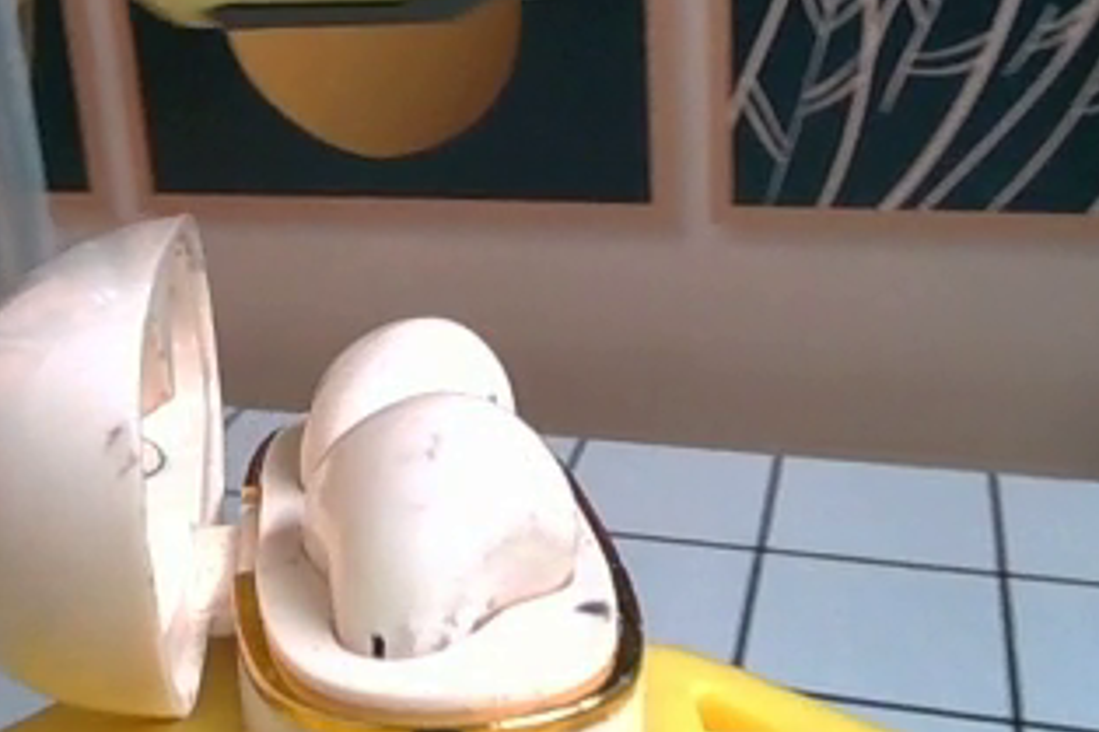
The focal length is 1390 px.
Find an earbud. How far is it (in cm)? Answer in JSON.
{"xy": [446, 523], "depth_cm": 7.1}
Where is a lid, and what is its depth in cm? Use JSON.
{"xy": [71, 446], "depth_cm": 6.7}
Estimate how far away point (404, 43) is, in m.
0.773
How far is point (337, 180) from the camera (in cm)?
81.2
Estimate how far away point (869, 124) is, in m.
0.702
